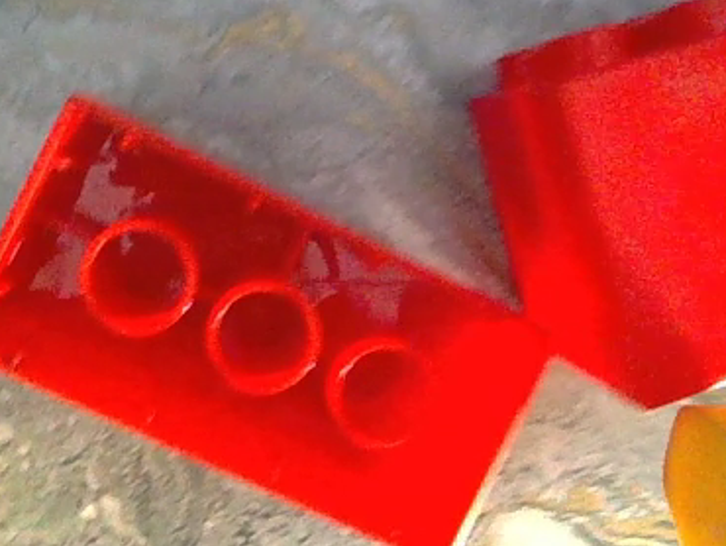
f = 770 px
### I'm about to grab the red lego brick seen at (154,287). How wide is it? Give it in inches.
1.2

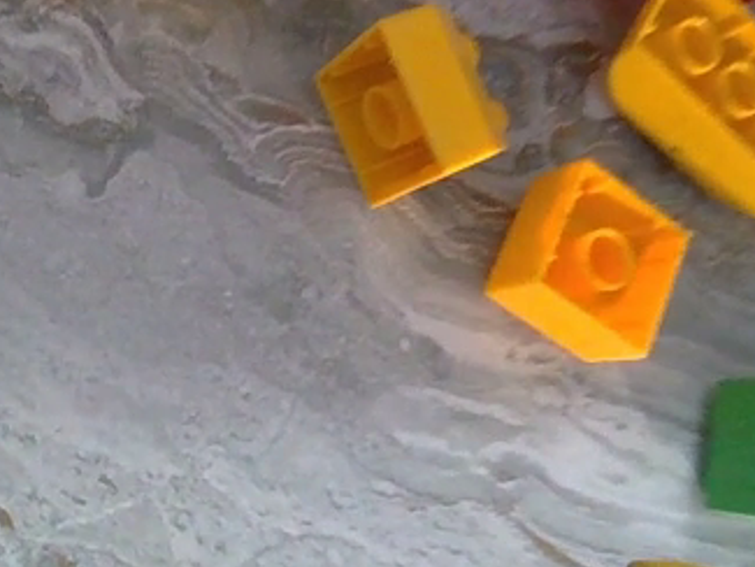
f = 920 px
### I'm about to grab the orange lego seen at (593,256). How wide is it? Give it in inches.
1.5

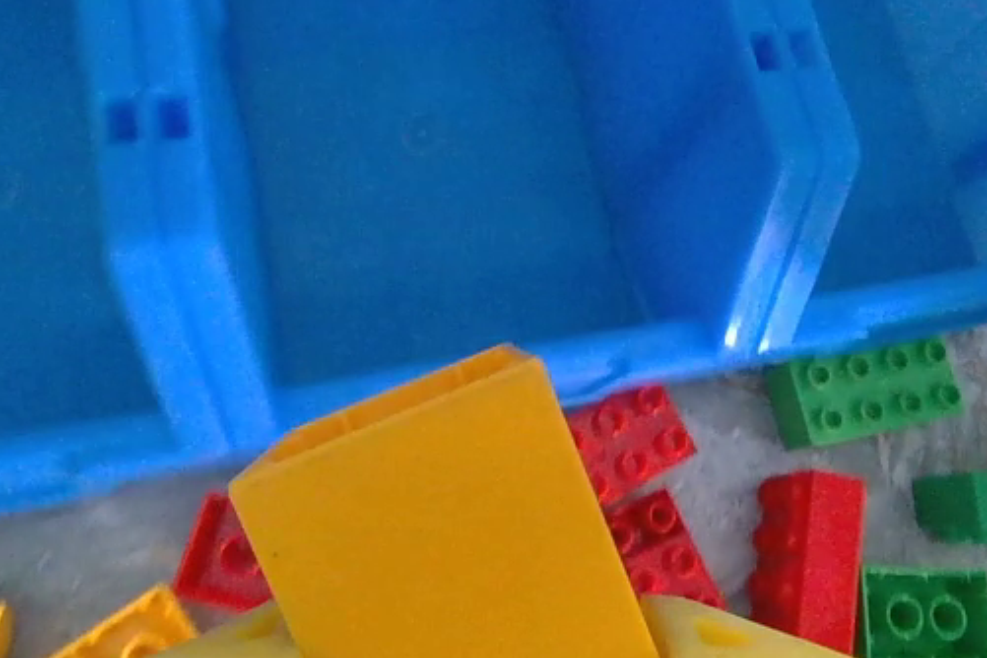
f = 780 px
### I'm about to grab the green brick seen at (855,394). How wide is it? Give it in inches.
1.2

